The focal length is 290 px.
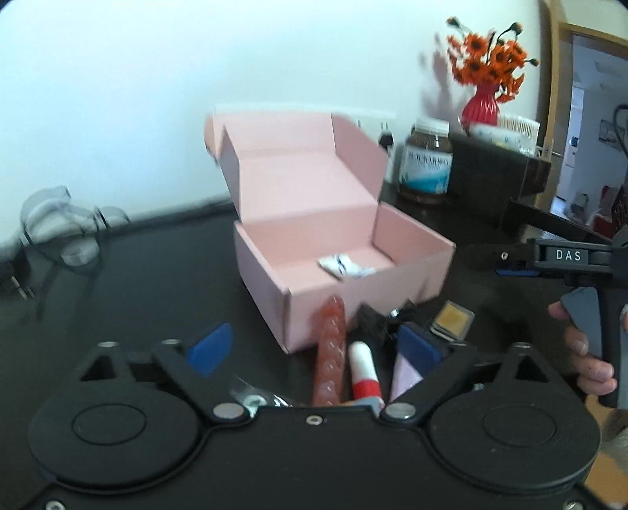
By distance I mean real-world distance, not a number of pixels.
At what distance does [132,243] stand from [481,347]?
1.377 feet

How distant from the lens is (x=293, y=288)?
0.277 meters

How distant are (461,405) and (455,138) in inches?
23.56

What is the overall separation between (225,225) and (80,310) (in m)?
0.233

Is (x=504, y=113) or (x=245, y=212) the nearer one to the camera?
(x=245, y=212)

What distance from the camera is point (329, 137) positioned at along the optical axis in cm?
37.6

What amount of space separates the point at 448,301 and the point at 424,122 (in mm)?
367

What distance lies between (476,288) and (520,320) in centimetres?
6.6

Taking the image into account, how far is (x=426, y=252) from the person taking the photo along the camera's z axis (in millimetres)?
281

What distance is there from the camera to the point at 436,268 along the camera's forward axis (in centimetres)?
24.1

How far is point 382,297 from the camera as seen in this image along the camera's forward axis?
0.726 feet

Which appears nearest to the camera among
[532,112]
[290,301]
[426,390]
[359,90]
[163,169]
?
[426,390]

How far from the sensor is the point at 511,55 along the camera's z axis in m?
0.446

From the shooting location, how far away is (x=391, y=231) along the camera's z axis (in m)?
0.325

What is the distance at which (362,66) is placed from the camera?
1.722ft

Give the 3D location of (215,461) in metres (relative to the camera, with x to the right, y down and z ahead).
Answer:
(-0.019, 0.040, 0.044)

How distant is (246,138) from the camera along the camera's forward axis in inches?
13.09

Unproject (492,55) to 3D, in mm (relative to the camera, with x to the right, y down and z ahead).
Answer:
(406, -454, 458)

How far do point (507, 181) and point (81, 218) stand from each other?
0.754m

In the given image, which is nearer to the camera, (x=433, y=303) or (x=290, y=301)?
(x=290, y=301)

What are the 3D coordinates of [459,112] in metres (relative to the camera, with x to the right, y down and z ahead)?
(0.447, -0.440, 0.743)

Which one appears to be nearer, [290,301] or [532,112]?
[290,301]

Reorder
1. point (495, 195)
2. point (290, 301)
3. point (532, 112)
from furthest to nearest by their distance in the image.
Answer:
1. point (532, 112)
2. point (495, 195)
3. point (290, 301)
